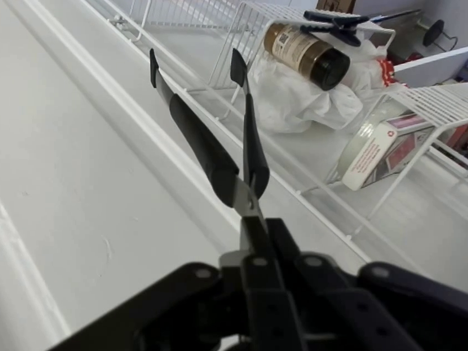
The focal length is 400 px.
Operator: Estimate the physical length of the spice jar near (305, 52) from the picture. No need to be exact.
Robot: 11 centimetres.
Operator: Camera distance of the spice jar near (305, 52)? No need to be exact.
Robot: 47 centimetres.
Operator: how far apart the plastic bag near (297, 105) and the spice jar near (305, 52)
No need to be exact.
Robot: 6 centimetres.
